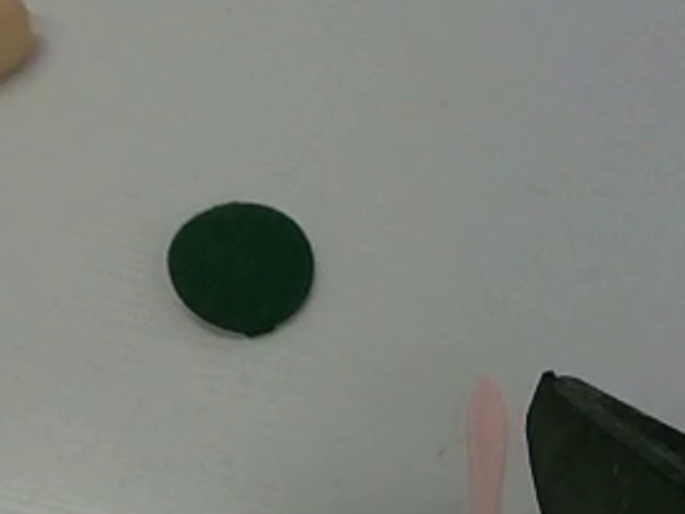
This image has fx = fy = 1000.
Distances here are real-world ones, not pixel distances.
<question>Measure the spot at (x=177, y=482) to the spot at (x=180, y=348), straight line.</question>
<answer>~0.047m</answer>
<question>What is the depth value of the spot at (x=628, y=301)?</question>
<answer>~0.362m</answer>
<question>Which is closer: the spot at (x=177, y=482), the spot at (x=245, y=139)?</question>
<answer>the spot at (x=177, y=482)</answer>
